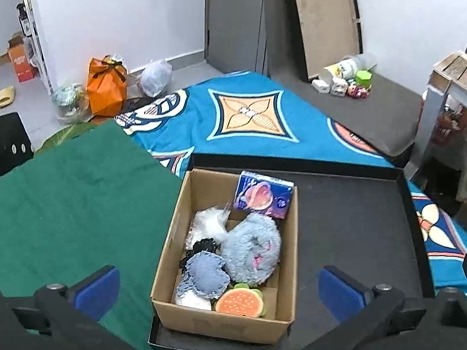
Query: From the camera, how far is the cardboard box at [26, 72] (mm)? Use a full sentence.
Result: The cardboard box at [26, 72] sits 1580 millimetres from the camera.
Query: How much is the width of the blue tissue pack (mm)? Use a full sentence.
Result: A grasp on the blue tissue pack requires a jaw opening of about 70 millimetres.
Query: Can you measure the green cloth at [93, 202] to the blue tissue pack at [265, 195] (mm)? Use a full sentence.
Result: distance from the green cloth at [93, 202] to the blue tissue pack at [265, 195] is roughly 296 millimetres
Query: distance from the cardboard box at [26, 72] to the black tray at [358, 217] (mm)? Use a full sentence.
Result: The vector from the cardboard box at [26, 72] to the black tray at [358, 217] has a length of 1997 millimetres.
